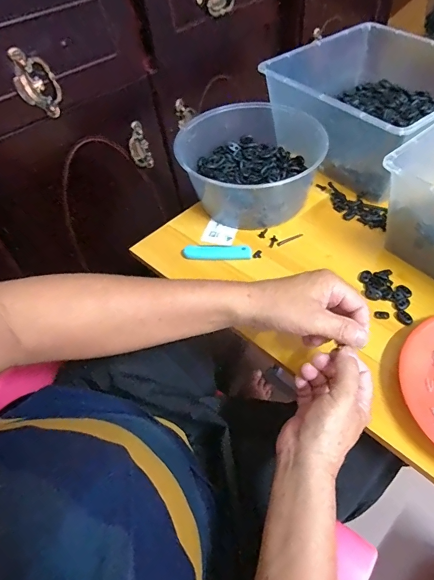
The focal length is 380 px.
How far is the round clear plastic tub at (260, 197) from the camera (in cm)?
62.8
